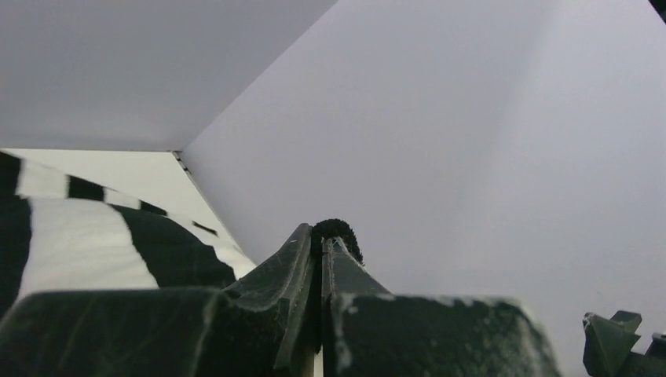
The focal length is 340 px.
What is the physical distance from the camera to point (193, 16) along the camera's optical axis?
1.649 ft

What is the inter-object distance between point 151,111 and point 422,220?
575 millimetres

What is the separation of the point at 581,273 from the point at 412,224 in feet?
1.083

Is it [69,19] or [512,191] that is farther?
[512,191]

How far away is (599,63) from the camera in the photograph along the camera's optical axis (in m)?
0.619

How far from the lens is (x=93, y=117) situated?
54.7cm

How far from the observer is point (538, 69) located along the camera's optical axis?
2.109 ft

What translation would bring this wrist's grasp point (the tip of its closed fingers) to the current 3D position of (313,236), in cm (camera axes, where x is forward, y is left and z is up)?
(-1.1, 0.2, -0.1)

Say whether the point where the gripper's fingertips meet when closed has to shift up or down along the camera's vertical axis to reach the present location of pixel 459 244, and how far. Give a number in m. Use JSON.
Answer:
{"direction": "down", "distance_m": 0.090}

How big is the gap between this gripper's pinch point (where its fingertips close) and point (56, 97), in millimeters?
518

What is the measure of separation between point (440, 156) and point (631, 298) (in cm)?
43.8

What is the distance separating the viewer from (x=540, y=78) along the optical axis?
0.643 meters

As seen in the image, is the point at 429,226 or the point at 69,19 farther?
the point at 429,226

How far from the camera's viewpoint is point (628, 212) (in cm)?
62.1

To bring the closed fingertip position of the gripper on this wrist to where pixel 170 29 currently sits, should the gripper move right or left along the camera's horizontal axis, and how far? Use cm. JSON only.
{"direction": "left", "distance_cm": 23.1}

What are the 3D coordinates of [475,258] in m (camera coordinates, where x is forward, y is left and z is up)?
(0.693, -0.296, -0.135)

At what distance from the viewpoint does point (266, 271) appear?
0.301 ft

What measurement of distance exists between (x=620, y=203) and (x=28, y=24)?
0.928 m

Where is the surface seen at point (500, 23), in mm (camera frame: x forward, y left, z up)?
(654, -330, 330)

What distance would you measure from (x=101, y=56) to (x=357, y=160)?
48.2cm

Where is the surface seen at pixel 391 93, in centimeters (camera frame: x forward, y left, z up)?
(71.5, -12.7, 20.9)

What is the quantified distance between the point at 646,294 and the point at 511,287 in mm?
228

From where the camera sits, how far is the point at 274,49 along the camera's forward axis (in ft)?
2.375

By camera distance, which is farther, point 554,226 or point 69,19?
point 554,226

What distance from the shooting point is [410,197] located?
71.8 cm
